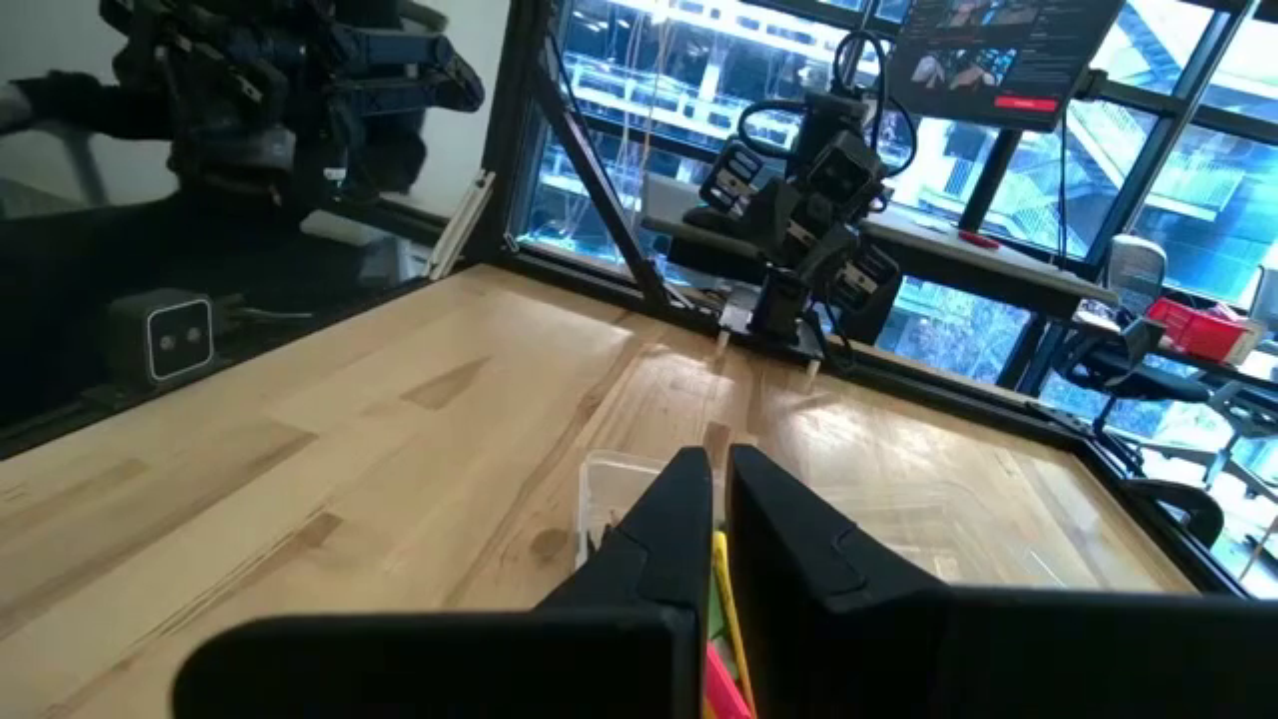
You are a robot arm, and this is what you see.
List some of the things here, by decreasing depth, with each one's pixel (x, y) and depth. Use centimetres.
office chair: [1113, 366]; 282.3 cm
red box: [1193, 332]; 224.1 cm
black monitor: [1015, 64]; 109.1 cm
clear plastic container: [610, 482]; 43.1 cm

